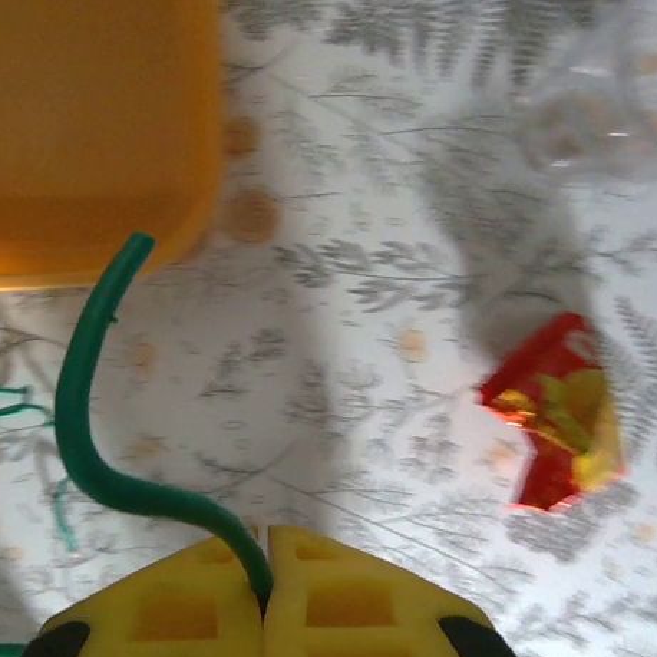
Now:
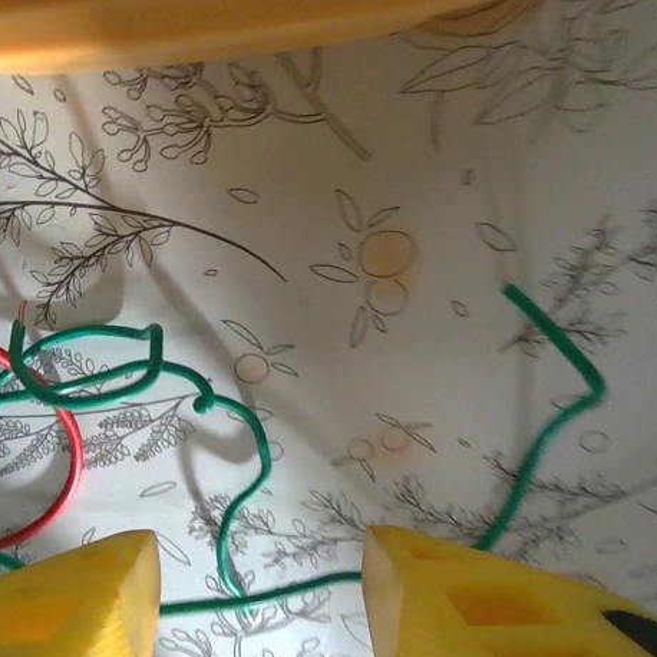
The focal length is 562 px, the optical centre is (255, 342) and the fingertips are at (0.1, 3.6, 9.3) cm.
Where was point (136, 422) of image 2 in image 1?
[14, 439]
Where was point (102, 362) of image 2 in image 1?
out of view
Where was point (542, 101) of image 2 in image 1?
[202, 291]
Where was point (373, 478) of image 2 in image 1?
[139, 467]
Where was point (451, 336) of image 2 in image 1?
[173, 393]
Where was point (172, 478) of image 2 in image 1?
[32, 471]
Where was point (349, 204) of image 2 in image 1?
[121, 331]
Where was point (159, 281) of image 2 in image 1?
[31, 366]
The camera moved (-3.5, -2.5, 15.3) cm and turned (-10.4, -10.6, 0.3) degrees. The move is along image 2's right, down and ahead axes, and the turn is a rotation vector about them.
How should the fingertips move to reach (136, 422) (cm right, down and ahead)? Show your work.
Same point in image 1: (14, 439)
Lens distortion: small
With the camera's turn undone = (14, 439) rotated by (10.4, 10.6, -0.3) degrees = (132, 334)
Shift in y = 334 - 422 = -88 px
Pixels from centre = 334 - 342 = -8 px
Depth = (focal length * move down - pixels from centre * move ahead) / shift = (562 * (-2.5) - (-8) * 15.3) / (-88) = (-1405 - (-122.4)) / (-88) = -1282.6 / (-88) = 14.6 cm
Right of the camera = (x - centre x) * depth / focal length = (136 - 255) * 14.6 / 562 = -3.1 cm
Down from the camera = (y - centre y) * depth / focal length = (422 - 342) * 14.6 / 562 = 2.1 cm
From the fingertips = (right, down, depth) - fingertips = (-3.1, 2.1, 14.6) - (0.1, 3.6, 9.3) = (-3.2, -1.5, 5.3) cm
Between the fingers? no
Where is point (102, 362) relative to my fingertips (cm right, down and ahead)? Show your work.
Same point in image 1: out of view, so can't triangulate
Depth by eye: about 14.4 cm
Right of the camera = (x - centre x) * depth / focal length = (102 - 255) * 14.4 / 562 = -3.9 cm
Down from the camera = (y - centre y) * depth / focal length = (362 - 342) * 14.4 / 562 = 0.5 cm
From the fingertips = (right, down, depth) - fingertips = (-3.9, 0.5, 14.4) - (0.1, 3.6, 9.3) = (-4.0, -3.1, 5.1) cm
Between the fingers? no
